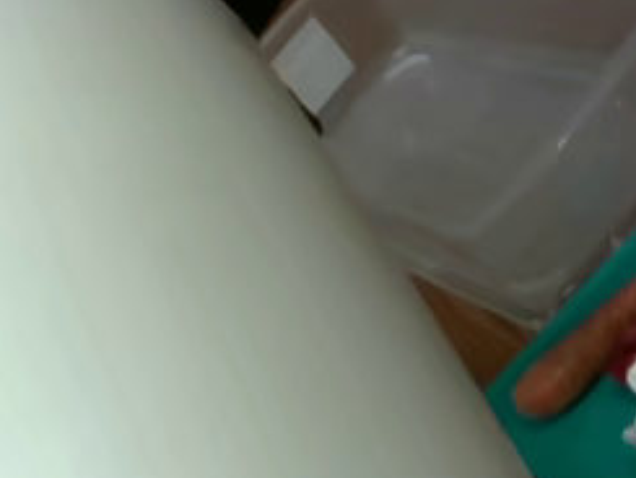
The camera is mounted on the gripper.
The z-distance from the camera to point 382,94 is 0.733 meters.
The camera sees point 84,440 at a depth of 0.060 meters.
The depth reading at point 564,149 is 0.445 meters.
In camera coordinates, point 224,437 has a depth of 0.061 meters.
